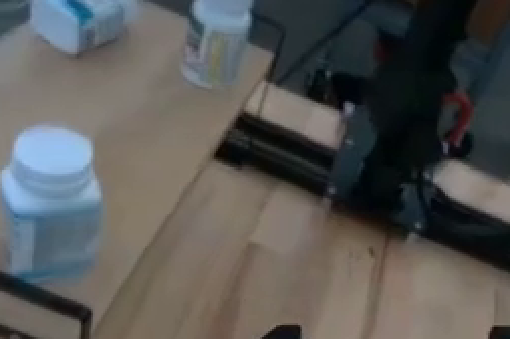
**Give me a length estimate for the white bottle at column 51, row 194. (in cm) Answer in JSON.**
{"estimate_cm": 9.0}

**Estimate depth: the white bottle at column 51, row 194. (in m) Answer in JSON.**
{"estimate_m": 0.341}

